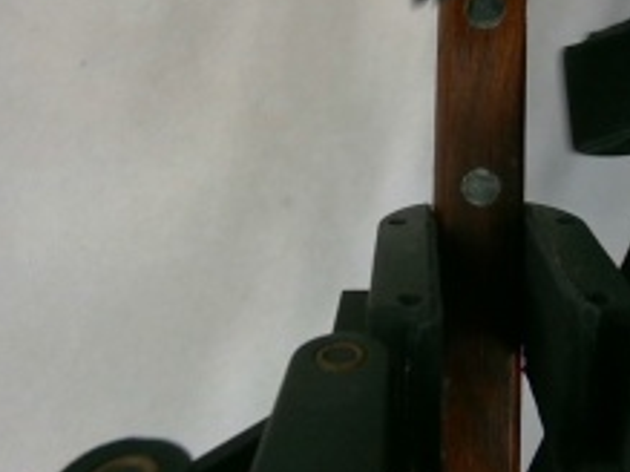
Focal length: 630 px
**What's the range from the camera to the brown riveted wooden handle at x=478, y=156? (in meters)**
Around 0.083 m

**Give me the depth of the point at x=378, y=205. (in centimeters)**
Around 15.9 cm

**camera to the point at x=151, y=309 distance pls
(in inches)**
Around 6.5 in

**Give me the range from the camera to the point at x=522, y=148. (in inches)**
Around 3.3 in

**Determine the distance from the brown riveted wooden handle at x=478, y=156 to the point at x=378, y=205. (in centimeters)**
Around 7.6 cm

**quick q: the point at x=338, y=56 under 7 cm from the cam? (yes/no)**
No

